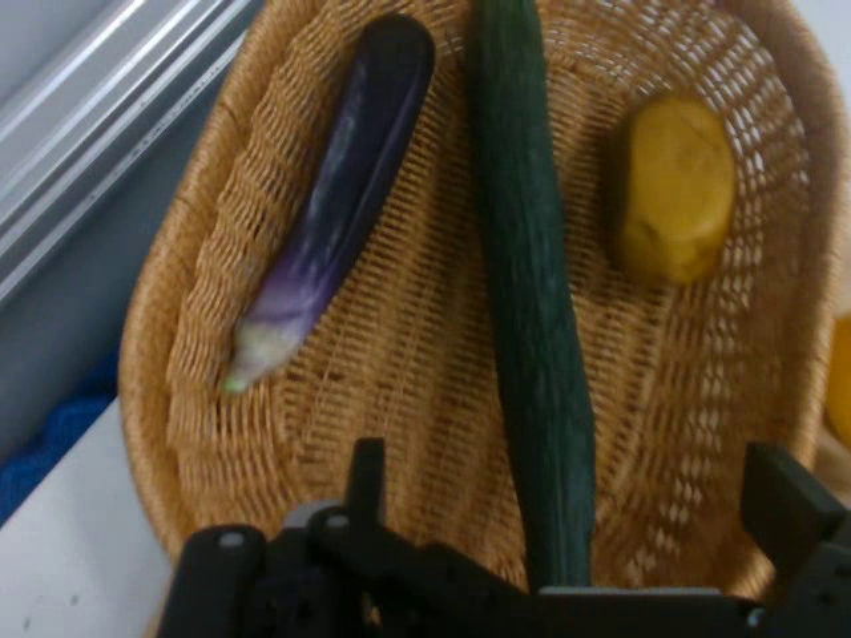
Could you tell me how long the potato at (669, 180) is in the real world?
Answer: 85 mm
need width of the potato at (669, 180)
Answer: 54 mm
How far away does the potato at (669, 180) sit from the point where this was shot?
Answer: 348 mm
